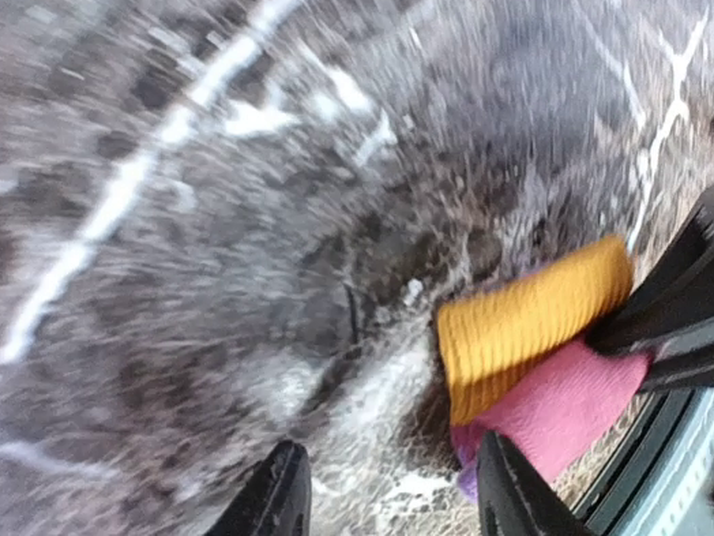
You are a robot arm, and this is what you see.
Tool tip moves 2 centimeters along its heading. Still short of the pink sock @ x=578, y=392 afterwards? Yes
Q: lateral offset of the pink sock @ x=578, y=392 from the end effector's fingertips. From here, 57 millimeters to the right.
